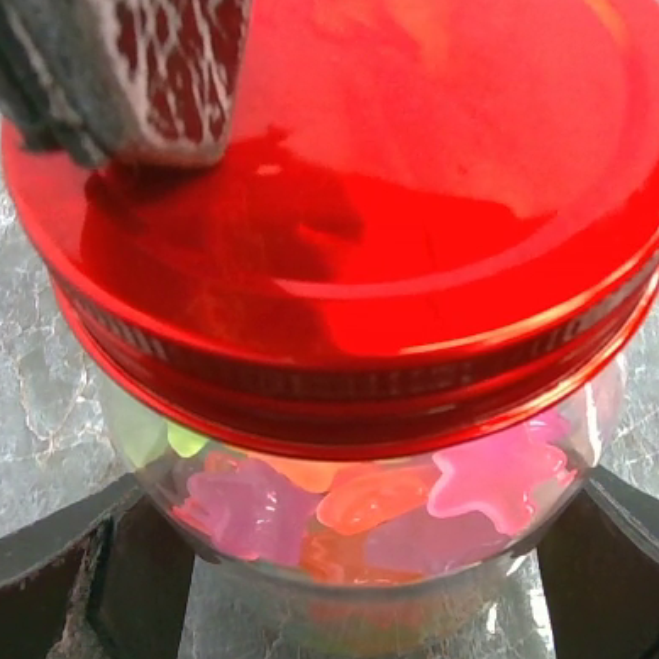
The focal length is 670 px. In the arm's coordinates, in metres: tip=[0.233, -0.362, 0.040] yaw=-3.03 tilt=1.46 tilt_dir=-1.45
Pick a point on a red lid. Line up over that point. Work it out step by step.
Red lid: at (422, 246)
Spot straight below the gripper: (370, 451)
Gap right in the image: about 0.013 m
Gap up in the image: about -0.033 m, ignoring height (the point only appears above the landing spot because of the viewpoint)
Image right, in the arm's axes = (cos(yaw), sin(yaw)) = (cos(-3.03), sin(-3.03)) = (-0.994, -0.111)
Image up, in the arm's axes = (-sin(yaw), cos(yaw)) = (0.111, -0.994)
Move = gap right * image right + gap up * image up = 0.013 * (-0.994, -0.111) + (-0.033) * (0.111, -0.994) = (-0.017, 0.031) m
New position = tip + move = (0.233, -0.362) + (-0.017, 0.031) = (0.216, -0.331) m
Length of the move = sqrt((-0.017)^2 + 0.031^2) = 0.035 m
Lined up already (within 0.02 m)? 0.035 >= 0.02, so no
